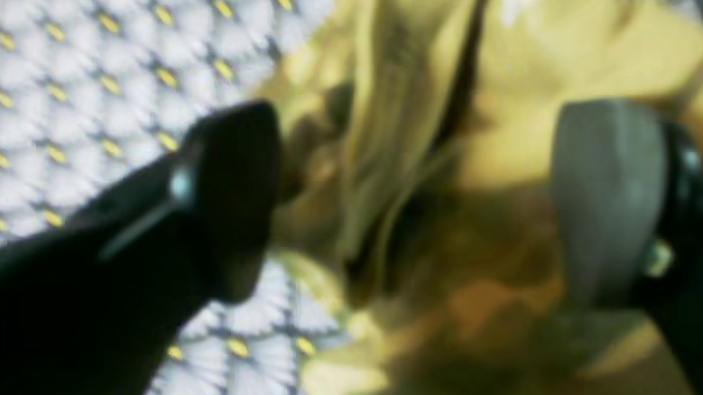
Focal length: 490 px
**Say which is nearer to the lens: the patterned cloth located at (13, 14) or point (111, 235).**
point (111, 235)

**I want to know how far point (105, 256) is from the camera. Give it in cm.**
7.0 cm

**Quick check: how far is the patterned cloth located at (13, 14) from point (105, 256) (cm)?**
21.2 cm

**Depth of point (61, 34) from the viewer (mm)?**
219 mm

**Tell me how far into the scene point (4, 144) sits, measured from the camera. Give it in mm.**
225 mm

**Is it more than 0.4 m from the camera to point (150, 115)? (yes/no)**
no

